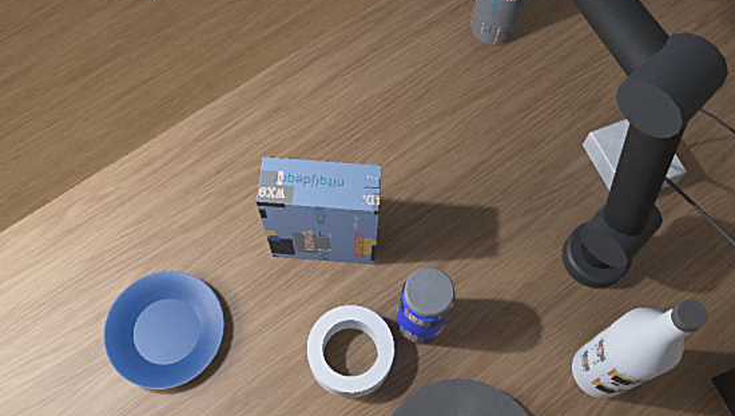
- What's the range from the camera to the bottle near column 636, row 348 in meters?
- 0.820 m.
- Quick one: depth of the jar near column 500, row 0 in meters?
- 1.116 m.
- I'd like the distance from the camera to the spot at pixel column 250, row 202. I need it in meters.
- 1.105 m.
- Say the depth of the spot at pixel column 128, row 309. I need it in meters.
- 1.025 m.
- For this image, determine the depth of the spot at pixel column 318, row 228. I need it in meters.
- 0.949 m.
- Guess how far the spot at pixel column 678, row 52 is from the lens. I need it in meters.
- 0.698 m.
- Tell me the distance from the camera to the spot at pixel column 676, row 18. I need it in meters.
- 1.253 m.
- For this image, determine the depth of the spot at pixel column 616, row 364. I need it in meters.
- 0.866 m.
